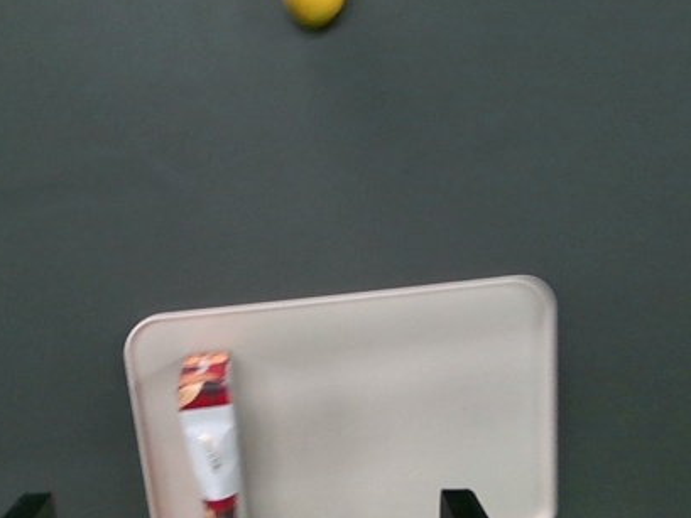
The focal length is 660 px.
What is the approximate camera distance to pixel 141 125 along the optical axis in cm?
51.8

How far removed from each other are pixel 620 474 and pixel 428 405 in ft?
0.668

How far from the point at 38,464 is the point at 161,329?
0.170 m

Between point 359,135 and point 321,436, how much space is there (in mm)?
267

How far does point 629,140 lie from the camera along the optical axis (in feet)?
1.890

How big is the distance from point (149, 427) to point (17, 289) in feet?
0.540

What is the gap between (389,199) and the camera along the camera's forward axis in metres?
0.559

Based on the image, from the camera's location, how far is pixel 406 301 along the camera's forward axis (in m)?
0.576

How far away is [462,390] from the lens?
23.53 inches

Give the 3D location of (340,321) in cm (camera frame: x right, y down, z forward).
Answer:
(-0.5, 5.5, 57.1)

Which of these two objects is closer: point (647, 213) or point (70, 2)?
point (70, 2)

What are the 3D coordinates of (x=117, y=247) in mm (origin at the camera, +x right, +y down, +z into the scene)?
(-190, -10, 533)

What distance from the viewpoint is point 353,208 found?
1.825 ft

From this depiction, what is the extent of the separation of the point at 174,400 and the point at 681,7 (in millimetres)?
534

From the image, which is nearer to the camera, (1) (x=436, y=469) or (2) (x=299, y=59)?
(2) (x=299, y=59)

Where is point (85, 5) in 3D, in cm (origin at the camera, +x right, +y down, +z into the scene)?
(-20.1, -19.6, 49.6)

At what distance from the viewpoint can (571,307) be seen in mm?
596

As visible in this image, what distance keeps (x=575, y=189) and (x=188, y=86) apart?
33.5 centimetres

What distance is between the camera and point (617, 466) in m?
0.633

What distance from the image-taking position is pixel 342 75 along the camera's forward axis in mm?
532
